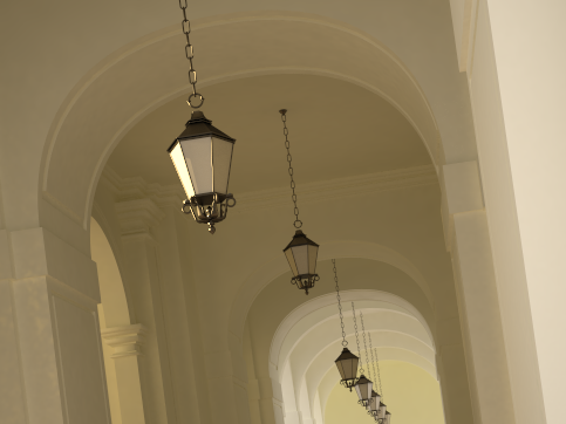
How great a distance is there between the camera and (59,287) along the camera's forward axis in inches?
377

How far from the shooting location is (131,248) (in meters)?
16.4

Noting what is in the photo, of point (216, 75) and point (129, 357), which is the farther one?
point (129, 357)

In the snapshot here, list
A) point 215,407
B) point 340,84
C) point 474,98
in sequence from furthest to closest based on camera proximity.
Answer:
point 215,407
point 340,84
point 474,98

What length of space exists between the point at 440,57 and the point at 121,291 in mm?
7794

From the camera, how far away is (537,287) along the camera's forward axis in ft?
13.8

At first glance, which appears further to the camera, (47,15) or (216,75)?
(216,75)

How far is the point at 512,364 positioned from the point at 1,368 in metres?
5.30

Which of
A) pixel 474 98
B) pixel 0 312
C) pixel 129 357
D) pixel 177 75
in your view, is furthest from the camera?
pixel 129 357

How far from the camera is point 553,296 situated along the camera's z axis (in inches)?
165

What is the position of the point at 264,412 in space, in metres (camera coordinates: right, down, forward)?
(-0.43, 4.22, 21.67)

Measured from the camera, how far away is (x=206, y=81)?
430 inches

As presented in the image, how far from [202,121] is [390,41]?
2405 millimetres

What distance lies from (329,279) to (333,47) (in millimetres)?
12431

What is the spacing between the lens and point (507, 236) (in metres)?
4.74

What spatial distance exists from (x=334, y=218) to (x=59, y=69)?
28.6 ft

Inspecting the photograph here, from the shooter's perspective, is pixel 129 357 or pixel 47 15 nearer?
pixel 47 15

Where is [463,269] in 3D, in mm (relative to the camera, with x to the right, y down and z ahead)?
(1534, 479, 8784)

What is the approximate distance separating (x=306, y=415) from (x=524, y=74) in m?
30.7

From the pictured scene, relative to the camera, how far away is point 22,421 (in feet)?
29.2

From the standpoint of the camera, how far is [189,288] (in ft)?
56.9

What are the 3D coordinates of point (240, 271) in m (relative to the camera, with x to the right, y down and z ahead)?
(-0.72, 1.01, 17.86)

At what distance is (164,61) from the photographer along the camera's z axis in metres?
10.3
